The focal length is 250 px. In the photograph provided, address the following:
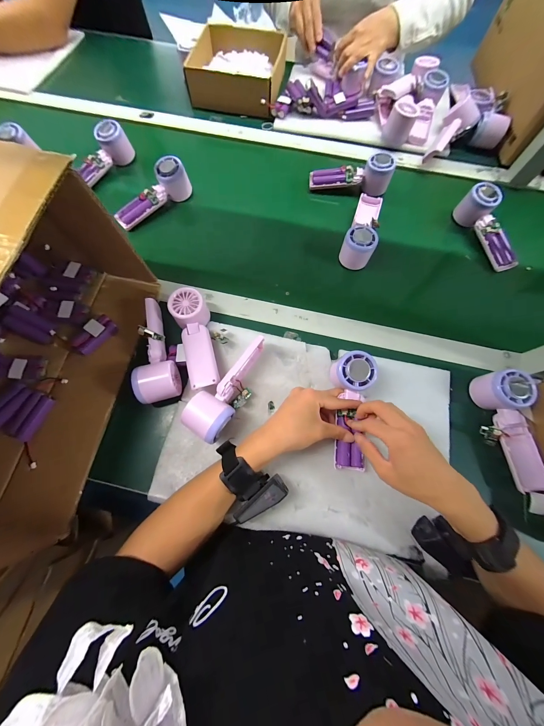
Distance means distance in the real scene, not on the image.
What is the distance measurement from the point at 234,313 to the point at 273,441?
238mm

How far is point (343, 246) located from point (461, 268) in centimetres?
27.7

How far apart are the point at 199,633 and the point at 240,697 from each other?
57 mm

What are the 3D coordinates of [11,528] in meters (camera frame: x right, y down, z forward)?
(-0.343, 0.218, 0.333)

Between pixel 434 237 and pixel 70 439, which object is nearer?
pixel 70 439

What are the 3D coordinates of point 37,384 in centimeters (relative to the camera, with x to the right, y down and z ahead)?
(-35.8, 3.3, 38.6)

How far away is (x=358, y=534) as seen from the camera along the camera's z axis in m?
0.329

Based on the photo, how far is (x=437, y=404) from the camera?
387 millimetres

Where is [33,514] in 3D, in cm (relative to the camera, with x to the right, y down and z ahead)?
(-31.9, 20.3, 33.8)

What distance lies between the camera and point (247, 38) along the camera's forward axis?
0.616m

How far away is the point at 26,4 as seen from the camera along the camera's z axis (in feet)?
2.028

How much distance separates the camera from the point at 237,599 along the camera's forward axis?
221mm

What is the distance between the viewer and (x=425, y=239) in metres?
0.592

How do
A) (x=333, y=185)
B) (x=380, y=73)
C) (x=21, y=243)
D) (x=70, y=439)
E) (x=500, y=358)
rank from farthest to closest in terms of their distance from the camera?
1. (x=380, y=73)
2. (x=333, y=185)
3. (x=500, y=358)
4. (x=70, y=439)
5. (x=21, y=243)

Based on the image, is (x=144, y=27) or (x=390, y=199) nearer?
(x=390, y=199)

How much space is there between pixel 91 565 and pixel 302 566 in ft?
0.711

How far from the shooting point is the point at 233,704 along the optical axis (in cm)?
14.8

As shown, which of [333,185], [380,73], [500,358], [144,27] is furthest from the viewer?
[144,27]

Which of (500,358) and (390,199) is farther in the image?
(390,199)

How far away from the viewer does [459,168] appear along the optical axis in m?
0.592

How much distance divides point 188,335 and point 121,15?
1063 millimetres

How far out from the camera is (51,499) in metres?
0.342

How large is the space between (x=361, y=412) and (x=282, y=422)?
0.109 m
